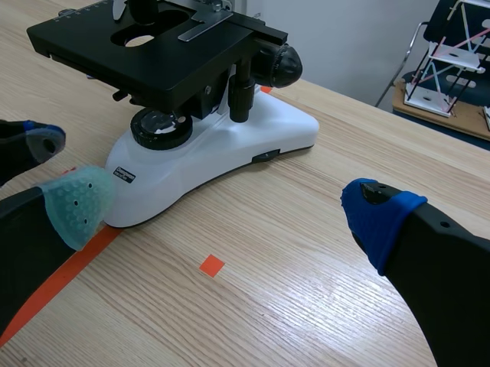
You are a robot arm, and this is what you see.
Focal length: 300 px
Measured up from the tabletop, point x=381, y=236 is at 218 mm.
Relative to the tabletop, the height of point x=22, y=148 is 114 mm.
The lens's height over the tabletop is 298 mm.
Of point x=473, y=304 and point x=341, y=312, point x=473, y=304 is higher.
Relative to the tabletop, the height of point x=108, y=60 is 183 mm.
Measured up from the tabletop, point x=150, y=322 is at 0 mm.
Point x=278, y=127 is 52 mm above the tabletop.
